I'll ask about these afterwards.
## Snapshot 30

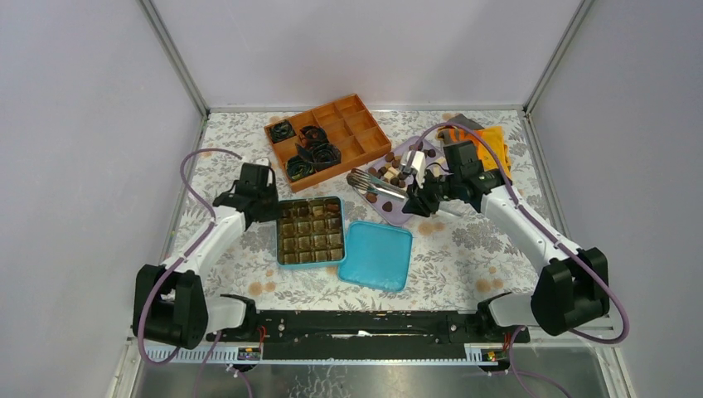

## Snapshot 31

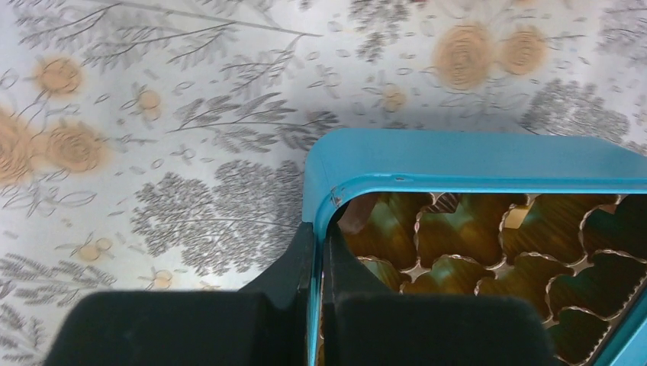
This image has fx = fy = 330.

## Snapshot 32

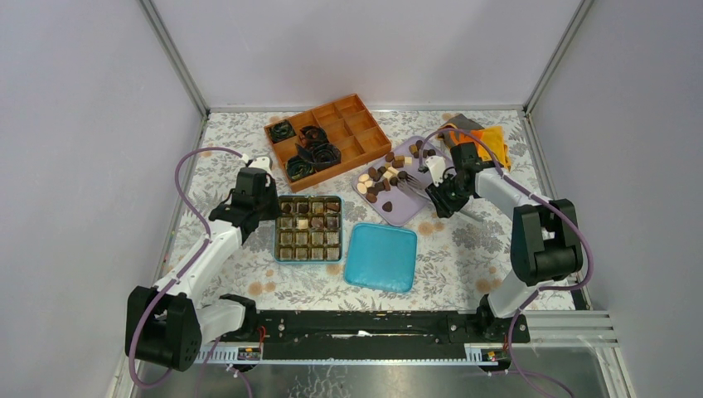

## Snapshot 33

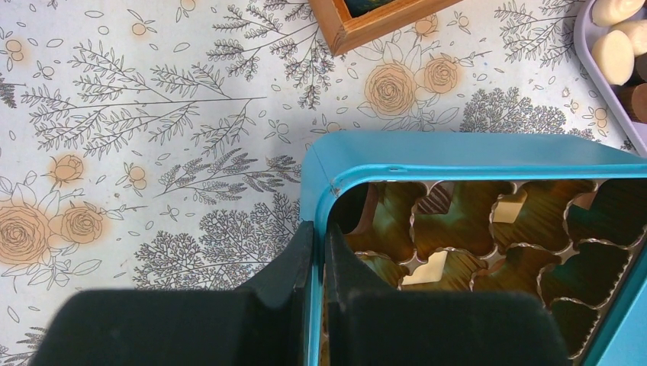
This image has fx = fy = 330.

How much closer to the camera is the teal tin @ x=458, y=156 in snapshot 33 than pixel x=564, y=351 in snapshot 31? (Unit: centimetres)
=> 3.3cm
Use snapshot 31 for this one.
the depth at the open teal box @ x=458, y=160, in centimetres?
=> about 13.7cm
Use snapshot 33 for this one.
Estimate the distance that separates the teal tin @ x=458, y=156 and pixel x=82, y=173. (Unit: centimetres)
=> about 23.7cm
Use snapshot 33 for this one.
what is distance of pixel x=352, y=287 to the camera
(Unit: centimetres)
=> about 7.8cm
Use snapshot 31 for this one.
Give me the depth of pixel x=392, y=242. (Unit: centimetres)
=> about 17.0cm
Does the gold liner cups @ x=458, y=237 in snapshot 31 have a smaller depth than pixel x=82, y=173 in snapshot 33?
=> yep
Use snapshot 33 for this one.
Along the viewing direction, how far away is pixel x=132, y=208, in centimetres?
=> about 22.8cm
